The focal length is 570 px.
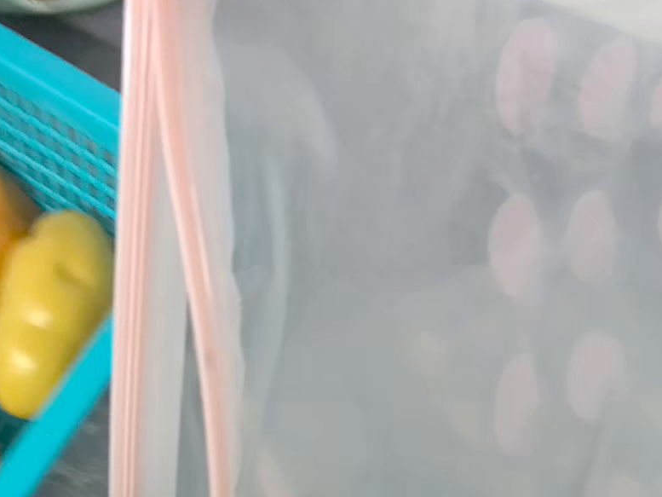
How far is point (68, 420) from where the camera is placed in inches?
6.79

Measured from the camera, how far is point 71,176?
0.265m

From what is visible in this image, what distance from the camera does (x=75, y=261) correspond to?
238 mm

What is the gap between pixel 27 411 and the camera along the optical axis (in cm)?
22.6

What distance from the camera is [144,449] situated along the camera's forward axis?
0.086 metres

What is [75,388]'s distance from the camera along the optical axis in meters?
0.178

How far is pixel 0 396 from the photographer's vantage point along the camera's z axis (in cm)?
22.6

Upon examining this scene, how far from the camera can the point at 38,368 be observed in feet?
0.726

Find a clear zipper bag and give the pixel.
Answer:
[562,306]
